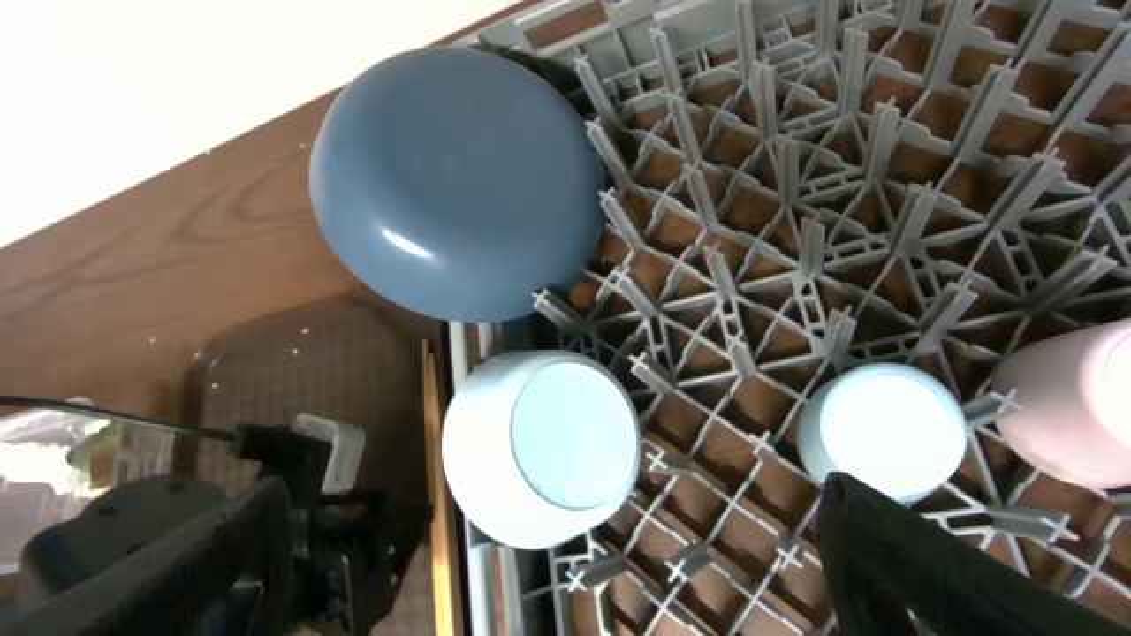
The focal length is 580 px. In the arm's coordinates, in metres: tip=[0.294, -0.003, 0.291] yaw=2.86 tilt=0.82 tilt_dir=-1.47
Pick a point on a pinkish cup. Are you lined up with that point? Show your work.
Pinkish cup: at (1066, 431)
Spot straight below the gripper: (739, 511)
Error right in the image: about 0.144 m
Error up in the image: about 0.033 m
Image right, in the arm's axes = (cos(yaw), sin(yaw)) = (cos(2.86), sin(2.86)) = (-0.961, 0.278)
Image up, in the arm's axes = (-sin(yaw), cos(yaw)) = (-0.278, -0.961)
Move = error right * image right + error up * image up = 0.144 * (-0.961, 0.278) + 0.033 * (-0.278, -0.961) = (-0.148, 0.008) m
Goal = tip + move = (0.294, -0.003) + (-0.148, 0.008) = (0.146, 0.005) m
Length of the move = sqrt((-0.148)^2 + 0.008^2) = 0.148 m
Lined up (within 0.02 m)? 0.148 >= 0.02, so no
